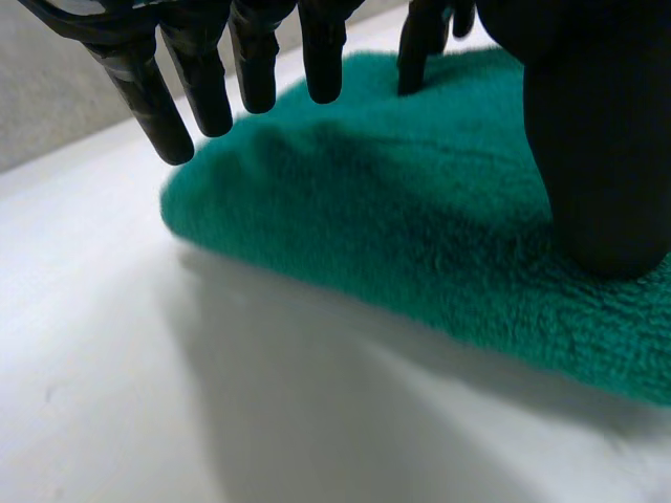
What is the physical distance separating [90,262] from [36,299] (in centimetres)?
4.1

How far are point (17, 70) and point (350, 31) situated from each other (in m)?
0.482

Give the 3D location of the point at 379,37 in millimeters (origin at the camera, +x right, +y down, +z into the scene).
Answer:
(60, -307, 575)

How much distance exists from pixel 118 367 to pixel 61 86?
49.1 centimetres

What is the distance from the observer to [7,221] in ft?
1.264

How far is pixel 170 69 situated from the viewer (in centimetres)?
60.3

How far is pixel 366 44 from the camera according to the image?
550 mm

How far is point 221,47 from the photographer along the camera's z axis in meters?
0.631

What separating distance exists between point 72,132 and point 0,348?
42.1cm

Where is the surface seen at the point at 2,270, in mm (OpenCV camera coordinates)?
(-257, 12, 313)

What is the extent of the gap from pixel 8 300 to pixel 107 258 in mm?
68

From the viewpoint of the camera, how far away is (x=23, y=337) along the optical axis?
252 millimetres

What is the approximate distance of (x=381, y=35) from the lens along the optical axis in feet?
1.905

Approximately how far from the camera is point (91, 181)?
422 mm

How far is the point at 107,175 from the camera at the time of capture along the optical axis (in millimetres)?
425

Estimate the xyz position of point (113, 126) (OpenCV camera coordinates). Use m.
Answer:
(-0.320, -0.185, 0.586)

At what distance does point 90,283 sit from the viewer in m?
0.282
